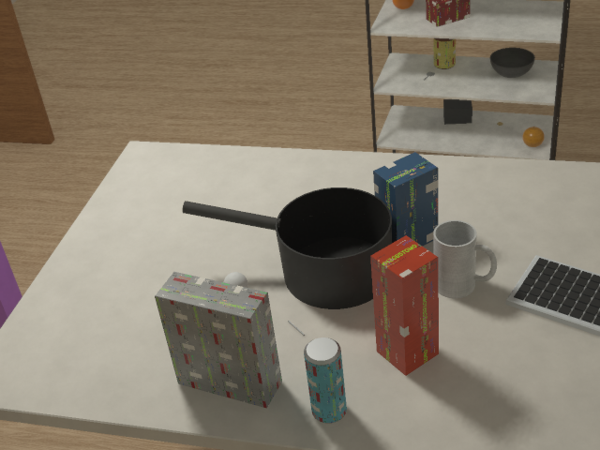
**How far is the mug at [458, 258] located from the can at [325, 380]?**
1 foot

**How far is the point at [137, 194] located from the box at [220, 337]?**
2 feet

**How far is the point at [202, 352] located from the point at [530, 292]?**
2 feet

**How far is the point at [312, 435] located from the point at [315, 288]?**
1 foot

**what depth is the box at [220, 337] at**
4 feet

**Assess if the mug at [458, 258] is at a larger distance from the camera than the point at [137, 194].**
No

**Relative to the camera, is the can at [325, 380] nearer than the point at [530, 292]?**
Yes

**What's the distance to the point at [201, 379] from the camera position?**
4 feet

